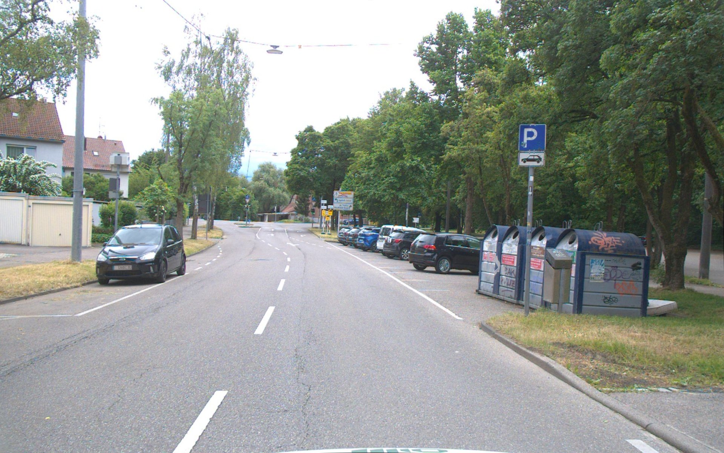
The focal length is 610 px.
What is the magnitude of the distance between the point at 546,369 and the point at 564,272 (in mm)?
3665

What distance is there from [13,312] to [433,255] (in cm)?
1380

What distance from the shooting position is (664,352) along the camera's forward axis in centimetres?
695

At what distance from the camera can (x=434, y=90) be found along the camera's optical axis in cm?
3411

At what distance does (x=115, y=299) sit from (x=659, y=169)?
1643 centimetres

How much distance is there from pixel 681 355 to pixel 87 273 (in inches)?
654

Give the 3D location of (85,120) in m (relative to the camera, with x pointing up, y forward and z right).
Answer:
(3.20, 20.14, -9.33)

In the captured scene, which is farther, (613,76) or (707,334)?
(613,76)

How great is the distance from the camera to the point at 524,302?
43.2 feet

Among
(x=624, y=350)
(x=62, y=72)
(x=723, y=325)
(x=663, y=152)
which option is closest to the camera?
(x=624, y=350)

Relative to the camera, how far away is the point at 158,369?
667 centimetres

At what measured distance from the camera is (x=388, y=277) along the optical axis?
738 inches

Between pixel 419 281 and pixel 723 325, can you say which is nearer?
pixel 723 325

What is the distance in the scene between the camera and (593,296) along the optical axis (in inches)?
444

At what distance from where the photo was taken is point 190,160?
123 feet

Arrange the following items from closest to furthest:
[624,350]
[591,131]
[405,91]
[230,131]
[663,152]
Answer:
[624,350] < [663,152] < [591,131] < [405,91] < [230,131]

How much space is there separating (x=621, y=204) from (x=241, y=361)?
29368mm

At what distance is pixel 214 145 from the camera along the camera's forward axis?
37.5m

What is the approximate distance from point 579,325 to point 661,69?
361 cm

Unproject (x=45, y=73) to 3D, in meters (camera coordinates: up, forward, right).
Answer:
(3.18, 13.61, -7.20)

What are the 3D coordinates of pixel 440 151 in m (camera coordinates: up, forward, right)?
(3.83, 34.56, 4.09)

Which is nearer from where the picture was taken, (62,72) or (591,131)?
(62,72)

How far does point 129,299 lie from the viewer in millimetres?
13550
